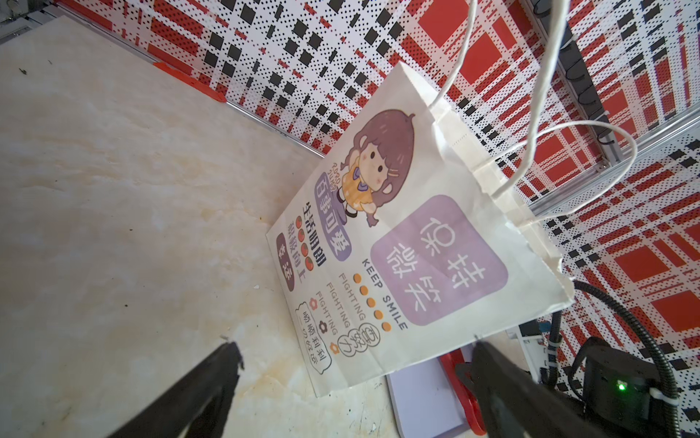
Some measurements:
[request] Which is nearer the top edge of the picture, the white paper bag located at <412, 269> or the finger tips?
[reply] the white paper bag located at <412, 269>
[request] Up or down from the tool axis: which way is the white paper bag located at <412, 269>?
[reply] down
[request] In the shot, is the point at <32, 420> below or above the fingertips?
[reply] below
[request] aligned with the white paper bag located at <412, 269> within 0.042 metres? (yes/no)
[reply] no
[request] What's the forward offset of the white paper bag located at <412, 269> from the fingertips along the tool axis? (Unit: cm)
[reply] 9.8 centimetres
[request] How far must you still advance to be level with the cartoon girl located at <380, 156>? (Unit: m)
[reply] 0.144 metres
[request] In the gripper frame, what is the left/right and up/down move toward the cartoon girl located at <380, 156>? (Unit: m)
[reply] right 0.024 metres; up 0.038 metres
